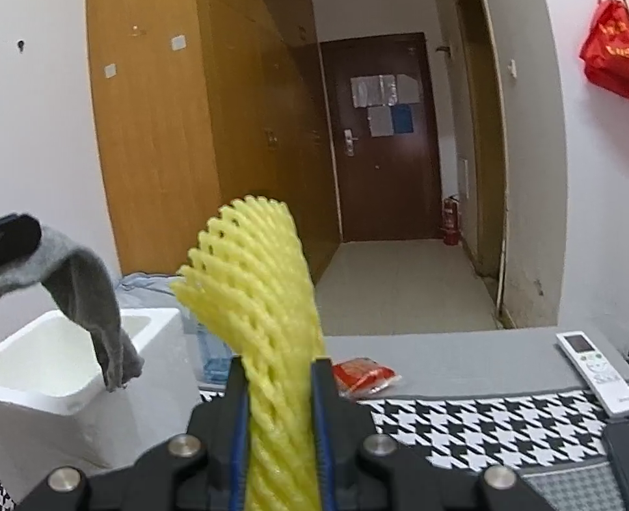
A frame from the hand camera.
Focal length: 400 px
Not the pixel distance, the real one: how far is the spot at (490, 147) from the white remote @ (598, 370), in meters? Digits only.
2.43
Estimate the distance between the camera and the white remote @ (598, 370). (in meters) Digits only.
0.38
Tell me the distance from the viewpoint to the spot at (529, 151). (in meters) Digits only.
1.47
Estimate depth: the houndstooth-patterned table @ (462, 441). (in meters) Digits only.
0.35
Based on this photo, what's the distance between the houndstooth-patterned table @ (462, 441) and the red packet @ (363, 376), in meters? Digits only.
0.14
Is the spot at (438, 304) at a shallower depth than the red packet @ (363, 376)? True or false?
False.
